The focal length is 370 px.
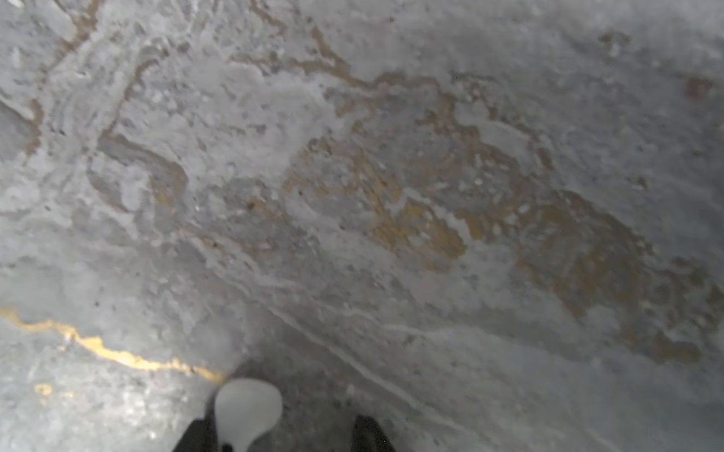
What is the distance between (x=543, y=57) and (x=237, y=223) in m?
0.092

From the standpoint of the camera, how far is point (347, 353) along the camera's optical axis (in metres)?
0.099

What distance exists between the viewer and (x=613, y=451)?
115 mm

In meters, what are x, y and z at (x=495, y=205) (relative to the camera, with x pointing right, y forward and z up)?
(0.033, 0.108, 0.005)

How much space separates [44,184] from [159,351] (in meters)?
0.051

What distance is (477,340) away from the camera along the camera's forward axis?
0.107m

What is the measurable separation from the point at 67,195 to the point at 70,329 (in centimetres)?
3.3

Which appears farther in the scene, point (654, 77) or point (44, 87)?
point (654, 77)

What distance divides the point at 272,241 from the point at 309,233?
10 mm

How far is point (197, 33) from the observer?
0.090 metres

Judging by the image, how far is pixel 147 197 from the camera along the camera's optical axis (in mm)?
87

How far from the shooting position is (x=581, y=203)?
113 millimetres

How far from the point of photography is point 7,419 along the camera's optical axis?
7.8 cm

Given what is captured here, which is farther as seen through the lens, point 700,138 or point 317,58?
point 700,138

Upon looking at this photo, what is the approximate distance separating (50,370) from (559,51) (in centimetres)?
15.7

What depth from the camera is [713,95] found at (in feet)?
0.399

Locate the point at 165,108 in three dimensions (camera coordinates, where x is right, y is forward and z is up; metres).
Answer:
(-0.052, 0.088, 0.029)

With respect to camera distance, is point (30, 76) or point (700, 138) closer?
point (30, 76)

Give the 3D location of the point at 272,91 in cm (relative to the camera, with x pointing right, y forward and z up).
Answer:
(-2.4, 9.5, 3.4)

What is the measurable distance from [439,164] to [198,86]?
2.63 inches

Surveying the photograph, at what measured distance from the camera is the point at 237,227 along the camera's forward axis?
0.092 m
